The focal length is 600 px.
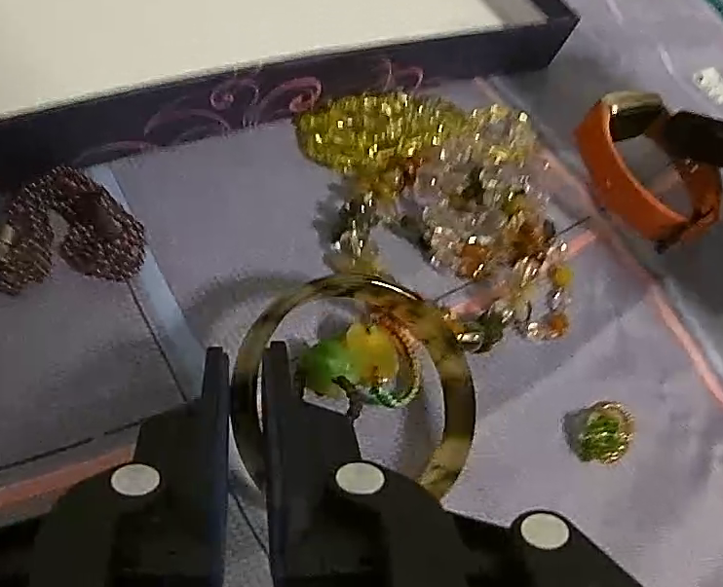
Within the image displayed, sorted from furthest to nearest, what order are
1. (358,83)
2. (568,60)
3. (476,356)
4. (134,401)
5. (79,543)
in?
1. (568,60)
2. (358,83)
3. (476,356)
4. (134,401)
5. (79,543)

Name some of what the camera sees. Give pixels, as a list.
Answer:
- tortoiseshell bangle [453, 421]
- small green ring [601, 433]
- purple bead bracelet [108, 240]

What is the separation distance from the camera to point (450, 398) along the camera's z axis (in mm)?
148

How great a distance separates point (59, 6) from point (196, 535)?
0.200m

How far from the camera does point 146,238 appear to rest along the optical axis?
156mm

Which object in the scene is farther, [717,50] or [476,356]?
[717,50]

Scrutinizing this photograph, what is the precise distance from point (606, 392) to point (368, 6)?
0.608 ft

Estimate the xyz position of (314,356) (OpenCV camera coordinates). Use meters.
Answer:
(-0.011, 0.015, 0.142)

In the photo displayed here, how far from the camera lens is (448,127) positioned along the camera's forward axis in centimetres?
20.0

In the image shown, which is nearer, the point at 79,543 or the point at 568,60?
the point at 79,543

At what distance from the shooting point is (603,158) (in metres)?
0.200

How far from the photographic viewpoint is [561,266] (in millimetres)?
202

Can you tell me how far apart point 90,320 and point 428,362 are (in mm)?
91

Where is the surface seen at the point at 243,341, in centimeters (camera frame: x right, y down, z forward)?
(-3.0, 1.3, 15.1)

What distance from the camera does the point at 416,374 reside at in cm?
15.6

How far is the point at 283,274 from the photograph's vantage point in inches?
6.51

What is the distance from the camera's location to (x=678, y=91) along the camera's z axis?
0.312m

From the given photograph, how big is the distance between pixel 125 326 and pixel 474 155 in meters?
0.123
